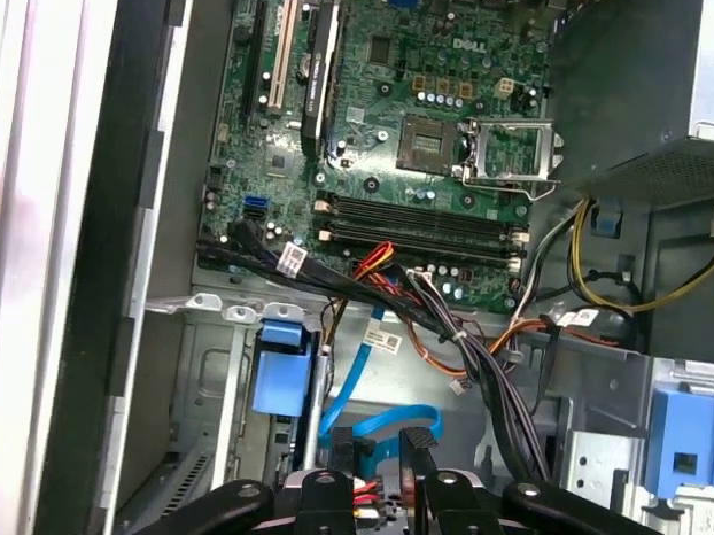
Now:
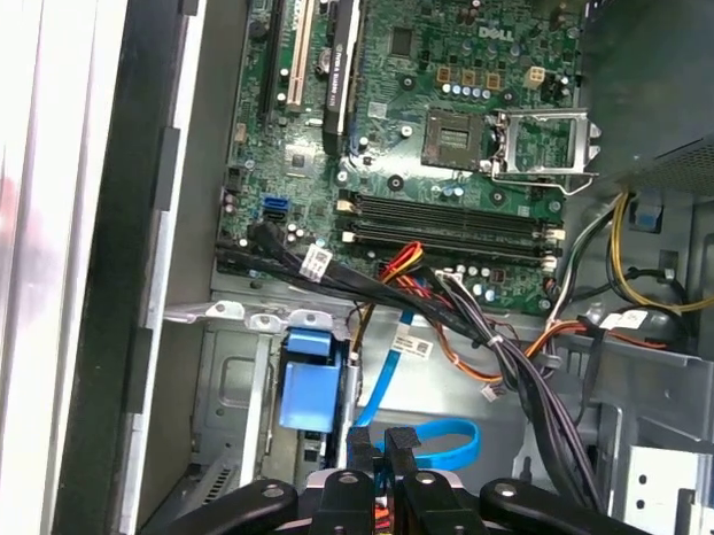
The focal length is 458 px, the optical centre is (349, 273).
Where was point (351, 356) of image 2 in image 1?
[324, 348]
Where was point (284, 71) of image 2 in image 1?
[266, 75]
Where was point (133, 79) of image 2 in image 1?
[120, 85]
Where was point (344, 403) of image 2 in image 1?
[314, 391]
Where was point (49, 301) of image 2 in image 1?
[32, 292]
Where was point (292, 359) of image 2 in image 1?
[265, 349]
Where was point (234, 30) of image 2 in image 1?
[218, 34]
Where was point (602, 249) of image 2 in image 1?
[564, 252]
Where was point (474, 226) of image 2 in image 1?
[445, 228]
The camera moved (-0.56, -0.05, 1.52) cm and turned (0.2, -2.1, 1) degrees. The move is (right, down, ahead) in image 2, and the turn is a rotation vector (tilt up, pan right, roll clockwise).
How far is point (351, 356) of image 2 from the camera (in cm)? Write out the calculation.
Match in image 1: (324, 348)
Lens distortion: small
Corrected for the turn = (324, 348) rotated by (-0.2, 2.1, -1) degrees = (342, 350)
Disparity in x = 342 - 351 = -9 px, too small to triangulate
Depth ≈ 19.8 cm
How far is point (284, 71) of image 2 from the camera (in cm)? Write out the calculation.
Match in image 1: (266, 75)
Lens distortion: small
Corrected for the turn = (266, 75) rotated by (-0.2, 2.1, -1) degrees = (280, 79)
Disparity in y = 79 - 71 = 8 px, too small to triangulate
Depth ≈ 31.5 cm
